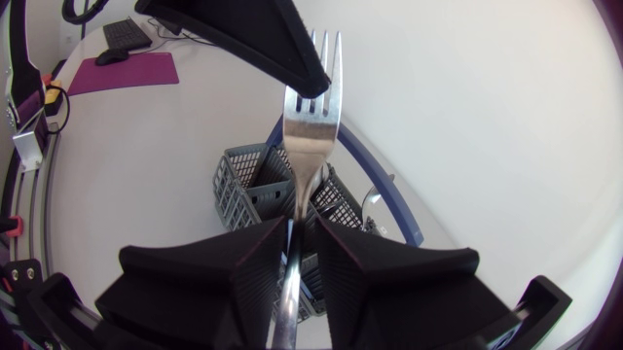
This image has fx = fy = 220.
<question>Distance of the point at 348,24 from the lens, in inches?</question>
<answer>29.1 inches or so.</answer>
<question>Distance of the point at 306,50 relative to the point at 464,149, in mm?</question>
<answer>Close to 642 millimeters.</answer>
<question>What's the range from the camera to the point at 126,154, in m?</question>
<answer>The point at 126,154 sits about 0.306 meters away.</answer>
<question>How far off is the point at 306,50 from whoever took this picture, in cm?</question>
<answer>Maybe 10.5 centimeters.</answer>
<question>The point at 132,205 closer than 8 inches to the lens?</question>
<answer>No</answer>
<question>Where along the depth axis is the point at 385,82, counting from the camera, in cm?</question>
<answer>It's 68.6 centimeters away.</answer>
